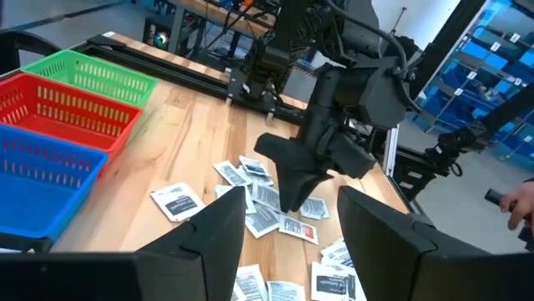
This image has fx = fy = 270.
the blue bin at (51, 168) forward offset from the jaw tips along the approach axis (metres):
0.17
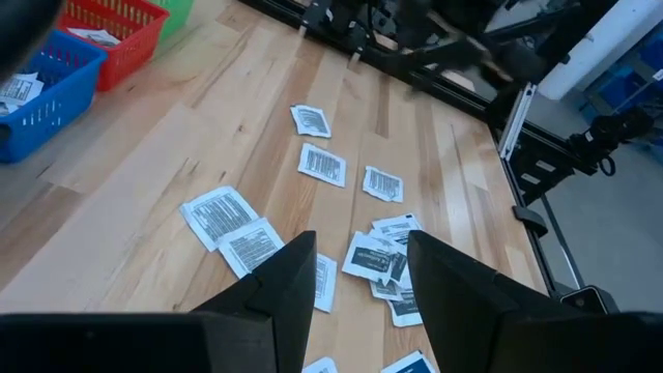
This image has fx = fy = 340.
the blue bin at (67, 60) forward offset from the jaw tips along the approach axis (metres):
0.21
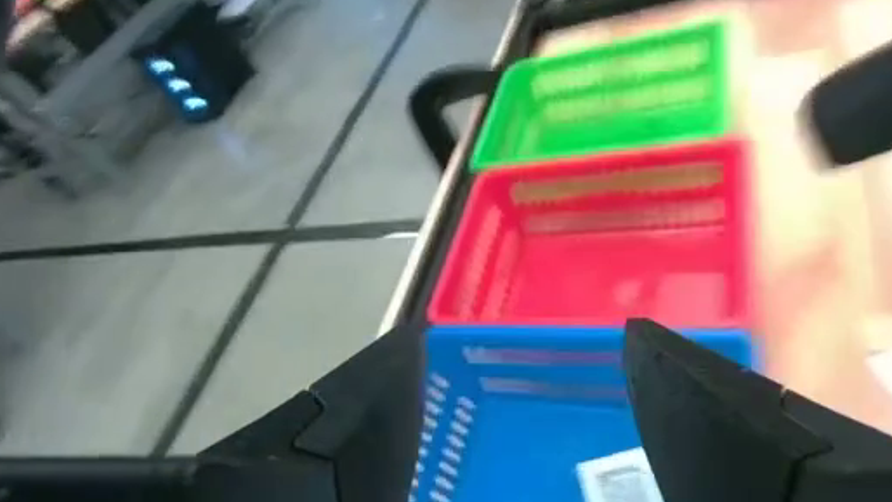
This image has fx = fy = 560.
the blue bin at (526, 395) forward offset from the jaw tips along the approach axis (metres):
0.15
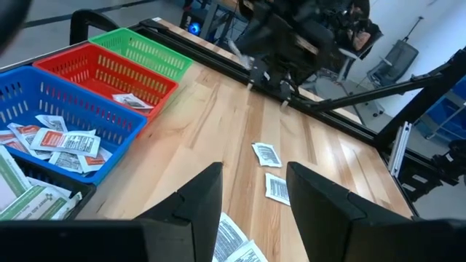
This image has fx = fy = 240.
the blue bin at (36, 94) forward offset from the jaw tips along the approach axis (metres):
0.19
